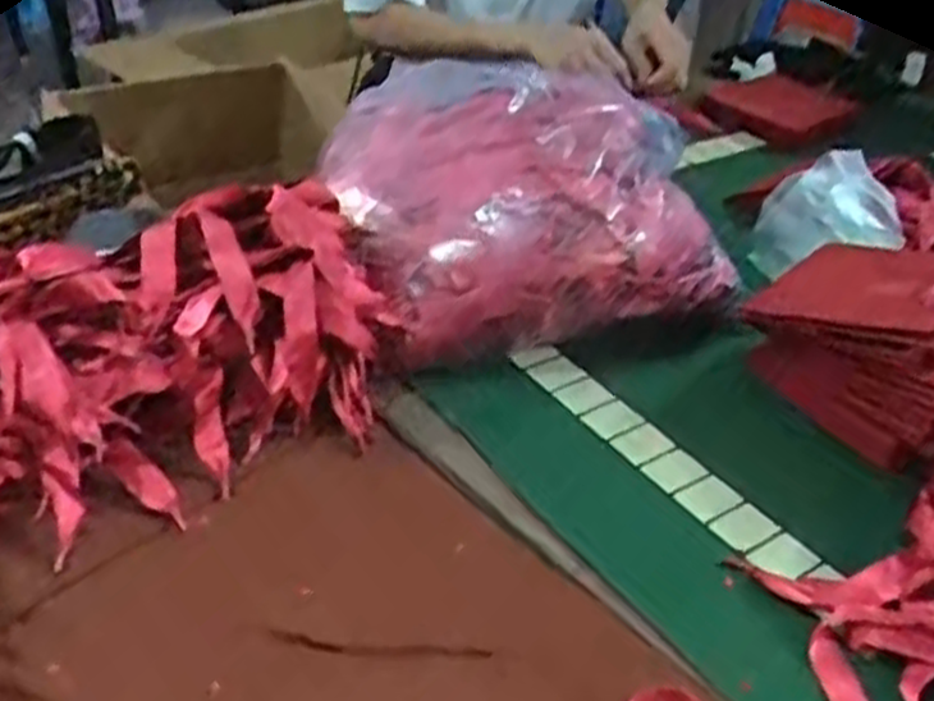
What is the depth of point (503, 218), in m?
0.734
